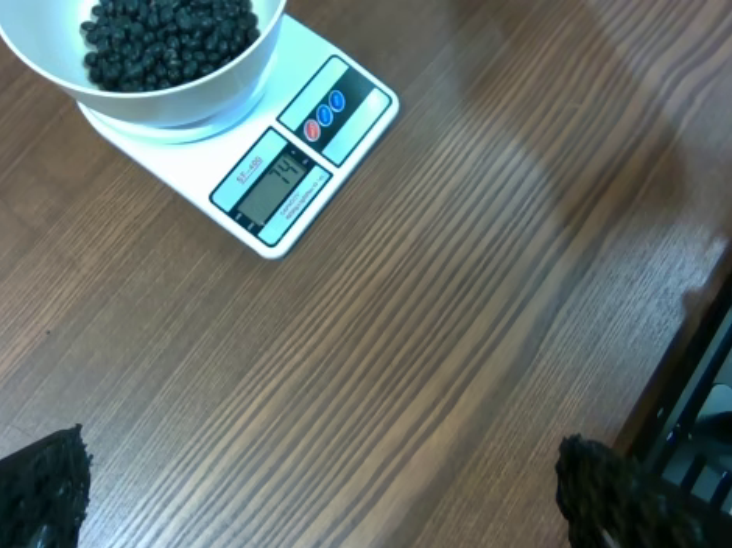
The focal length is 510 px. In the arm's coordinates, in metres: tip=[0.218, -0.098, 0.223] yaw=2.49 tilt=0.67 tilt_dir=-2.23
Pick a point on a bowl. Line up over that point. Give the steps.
Bowl: at (38, 24)
Spot straight below the gripper: (330, 412)
Error right in the picture ≈ -0.177 m
Error up in the picture ≈ 0.224 m
Picture right, in the arm's axes = (cos(yaw), sin(yaw)) = (cos(2.49), sin(2.49)) = (-0.795, 0.606)
Picture up, in the arm's axes = (-sin(yaw), cos(yaw)) = (-0.606, -0.795)
Move = error right * picture right + error up * picture up = -0.177 * (-0.795, 0.606) + 0.224 * (-0.606, -0.795) = (0.005, -0.285) m
Target = tip + move = (0.218, -0.098) + (0.005, -0.285) = (0.223, -0.383) m
Distance to move = sqrt(0.005^2 + (-0.285)^2) = 0.285 m
Lined up before moving (within 0.02 m)? 0.285 >= 0.02, so no
